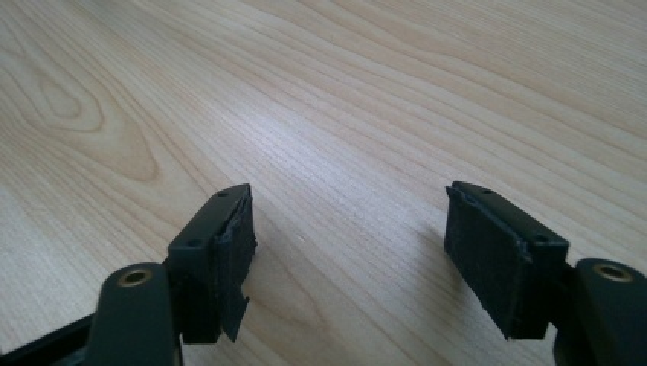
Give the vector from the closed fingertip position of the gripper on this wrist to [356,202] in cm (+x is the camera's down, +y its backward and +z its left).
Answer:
(0.0, -0.4, -0.3)

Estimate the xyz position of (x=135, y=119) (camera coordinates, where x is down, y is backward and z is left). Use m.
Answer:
(-0.026, -0.135, 0.077)

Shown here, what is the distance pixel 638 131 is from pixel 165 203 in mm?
184

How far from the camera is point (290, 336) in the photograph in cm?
9.4

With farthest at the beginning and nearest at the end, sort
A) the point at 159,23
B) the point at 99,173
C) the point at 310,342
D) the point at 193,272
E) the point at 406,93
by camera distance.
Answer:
the point at 159,23, the point at 406,93, the point at 99,173, the point at 310,342, the point at 193,272

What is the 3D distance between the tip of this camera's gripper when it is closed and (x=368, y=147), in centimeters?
2.7

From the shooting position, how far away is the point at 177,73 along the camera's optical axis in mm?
149

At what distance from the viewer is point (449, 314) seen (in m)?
0.097

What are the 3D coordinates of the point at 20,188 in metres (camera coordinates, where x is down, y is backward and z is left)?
(0.002, -0.119, 0.109)

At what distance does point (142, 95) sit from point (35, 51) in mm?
66

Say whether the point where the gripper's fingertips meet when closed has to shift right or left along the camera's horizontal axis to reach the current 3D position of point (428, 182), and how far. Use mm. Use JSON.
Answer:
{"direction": "right", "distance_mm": 29}

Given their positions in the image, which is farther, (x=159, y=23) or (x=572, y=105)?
(x=159, y=23)

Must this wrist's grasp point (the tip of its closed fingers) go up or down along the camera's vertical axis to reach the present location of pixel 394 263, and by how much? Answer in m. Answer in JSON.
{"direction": "down", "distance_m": 0.019}

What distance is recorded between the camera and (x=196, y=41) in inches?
6.29

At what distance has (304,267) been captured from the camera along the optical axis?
10.4 centimetres

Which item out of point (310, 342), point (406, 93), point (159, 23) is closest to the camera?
point (310, 342)

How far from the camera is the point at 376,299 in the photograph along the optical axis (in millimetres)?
99

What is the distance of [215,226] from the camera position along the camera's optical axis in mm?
70

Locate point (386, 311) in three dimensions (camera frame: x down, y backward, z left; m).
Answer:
(0.038, -0.097, -0.019)

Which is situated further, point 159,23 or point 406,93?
point 159,23

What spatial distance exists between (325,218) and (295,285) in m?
0.024

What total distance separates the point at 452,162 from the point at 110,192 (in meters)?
0.125

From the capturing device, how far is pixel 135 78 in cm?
14.7

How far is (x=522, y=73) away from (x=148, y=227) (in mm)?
167

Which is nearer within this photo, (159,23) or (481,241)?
(481,241)

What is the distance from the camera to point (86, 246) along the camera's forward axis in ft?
0.353

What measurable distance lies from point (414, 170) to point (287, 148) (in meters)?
0.048
